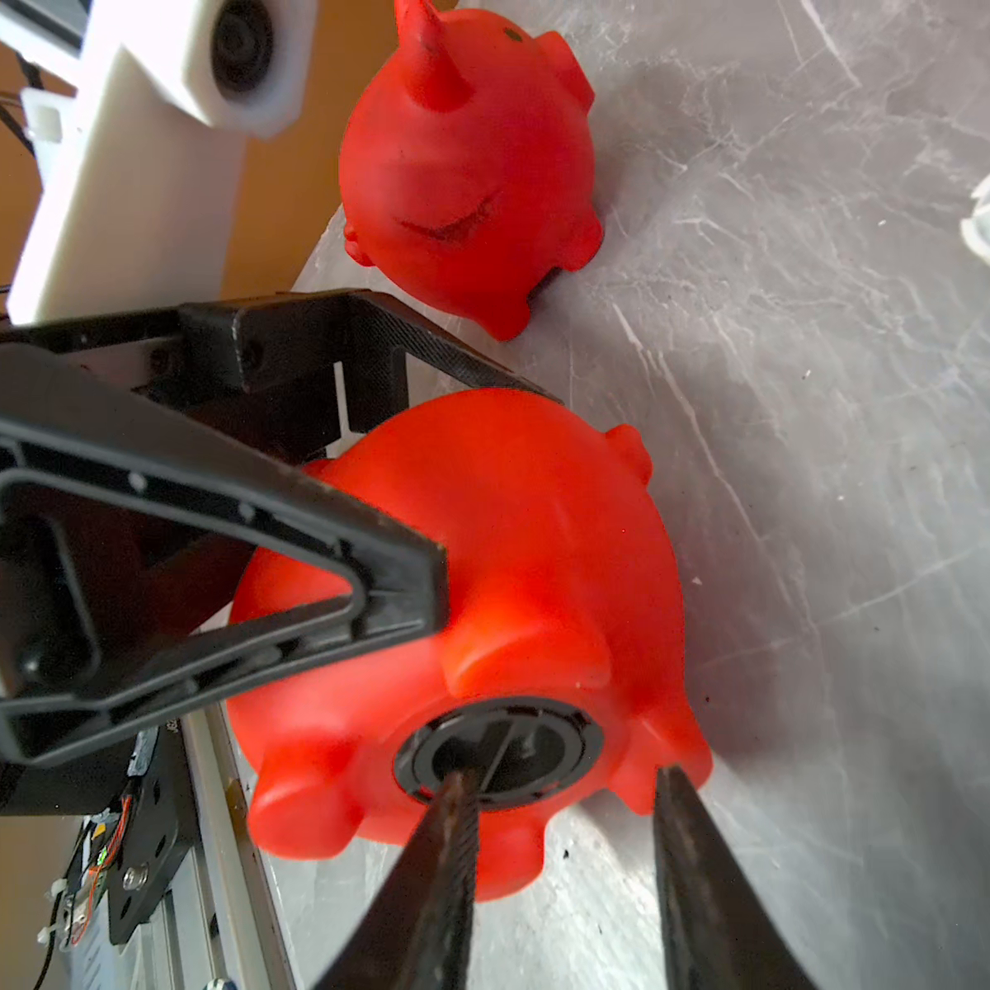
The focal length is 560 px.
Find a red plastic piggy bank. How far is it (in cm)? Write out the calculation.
Pixel: (469, 146)
Opposite edges: (352, 116), (594, 212)
Size in the image = √((594 − 352)² + (212 − 116)²) = 260 px
Physical size ≈ 10.5 cm
Distance = focal length × physical size ÷ size in the image = 560 × 10.5 ÷ 260 = 22.6 cm
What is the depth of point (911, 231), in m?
0.171
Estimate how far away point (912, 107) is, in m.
0.187
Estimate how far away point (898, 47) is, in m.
0.200
